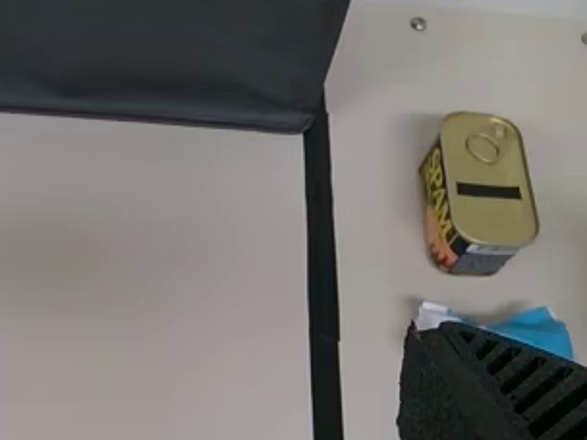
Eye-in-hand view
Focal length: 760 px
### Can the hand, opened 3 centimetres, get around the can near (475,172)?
no

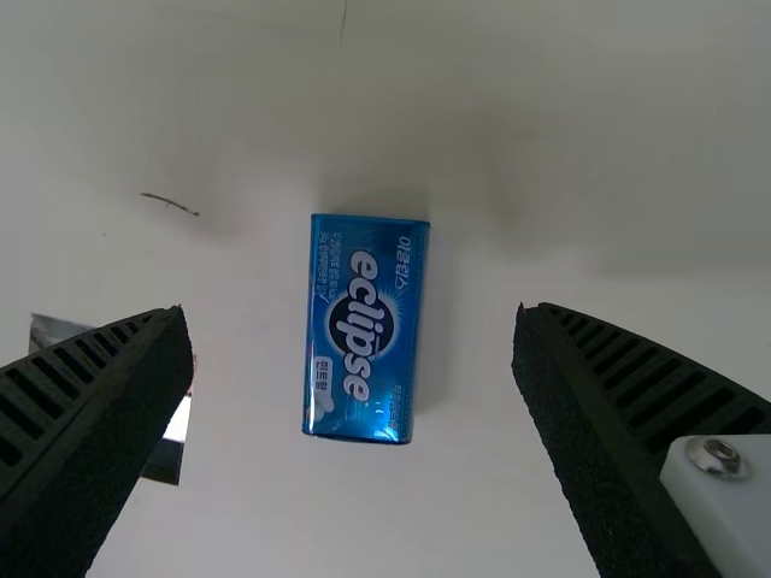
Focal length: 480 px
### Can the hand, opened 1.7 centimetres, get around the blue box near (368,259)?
no

